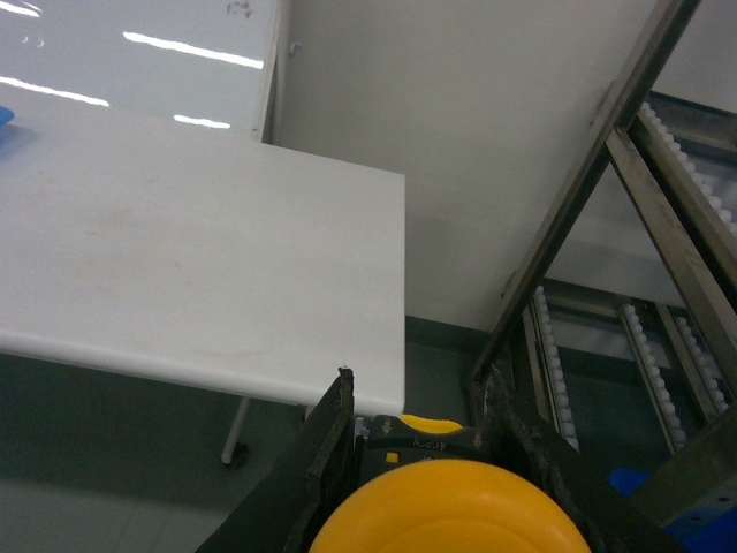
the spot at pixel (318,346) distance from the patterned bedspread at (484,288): not in this picture
